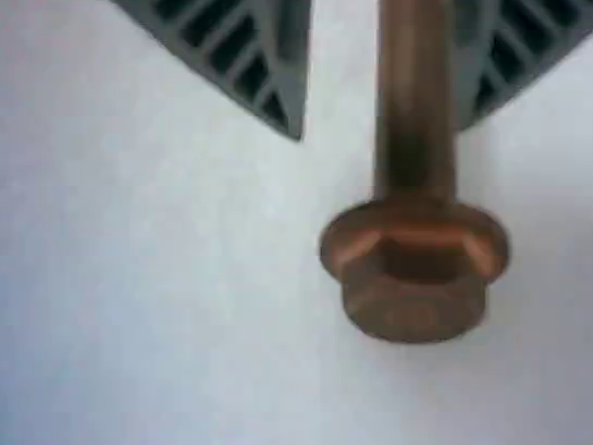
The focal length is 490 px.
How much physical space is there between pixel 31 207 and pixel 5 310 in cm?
4.1

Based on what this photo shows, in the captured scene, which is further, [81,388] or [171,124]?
[81,388]

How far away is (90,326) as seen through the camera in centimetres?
15.9

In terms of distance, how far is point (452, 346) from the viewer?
16.2 cm

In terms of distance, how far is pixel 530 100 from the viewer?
0.402 ft

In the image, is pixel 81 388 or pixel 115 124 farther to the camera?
pixel 81 388

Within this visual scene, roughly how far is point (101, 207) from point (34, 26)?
0.159ft

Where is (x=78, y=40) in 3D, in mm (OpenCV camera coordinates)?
(-51, -43, 115)

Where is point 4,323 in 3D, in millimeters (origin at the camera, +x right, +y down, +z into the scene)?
(-94, 33, 159)

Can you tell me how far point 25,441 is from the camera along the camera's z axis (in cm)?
18.8

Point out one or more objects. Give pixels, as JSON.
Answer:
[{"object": "copper bolt", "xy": [416, 178]}]

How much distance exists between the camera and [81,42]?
115 mm

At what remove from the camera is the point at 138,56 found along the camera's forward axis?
11.7cm

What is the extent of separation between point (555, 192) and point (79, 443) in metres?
0.185

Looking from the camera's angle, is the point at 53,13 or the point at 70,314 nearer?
the point at 53,13

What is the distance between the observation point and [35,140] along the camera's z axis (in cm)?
12.8

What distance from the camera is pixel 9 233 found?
0.142 meters

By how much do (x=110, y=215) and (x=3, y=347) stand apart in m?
0.067
